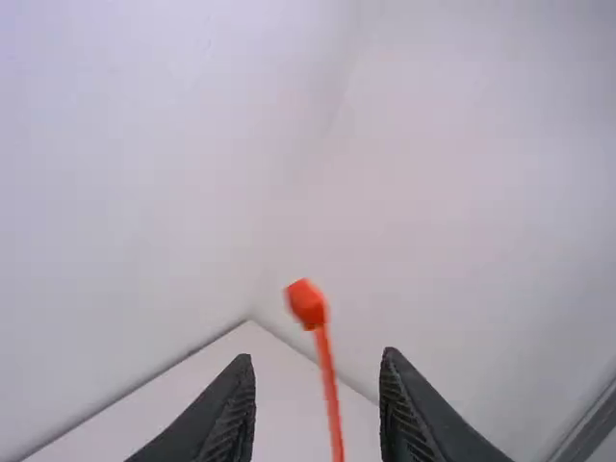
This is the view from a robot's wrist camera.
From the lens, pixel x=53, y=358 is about 49.1 cm away.
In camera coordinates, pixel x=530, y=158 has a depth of 77.1 cm.
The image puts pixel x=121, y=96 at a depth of 40.4 cm.
